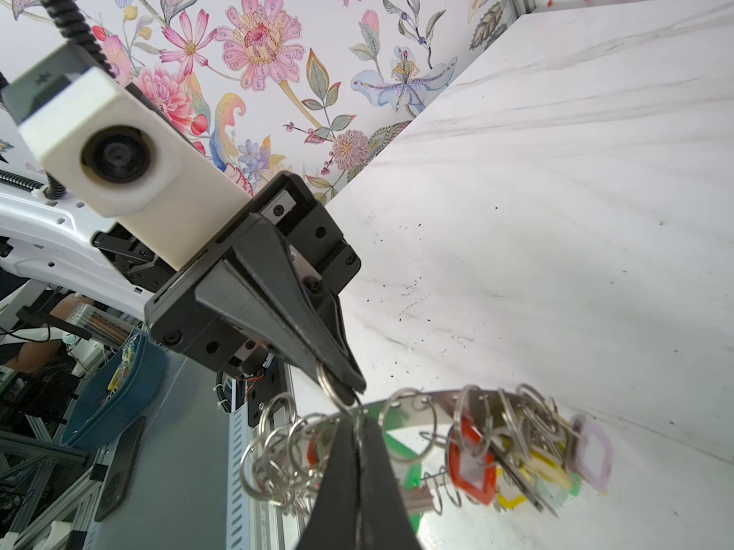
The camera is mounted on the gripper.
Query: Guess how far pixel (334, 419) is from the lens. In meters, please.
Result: 0.114 m
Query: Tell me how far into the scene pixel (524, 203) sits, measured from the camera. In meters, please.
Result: 0.382 m
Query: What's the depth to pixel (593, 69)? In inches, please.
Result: 16.9 in
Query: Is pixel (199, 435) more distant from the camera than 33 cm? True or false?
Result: true
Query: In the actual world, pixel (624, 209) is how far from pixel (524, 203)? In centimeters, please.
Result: 9.6 cm
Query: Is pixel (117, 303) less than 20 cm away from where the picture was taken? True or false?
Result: false
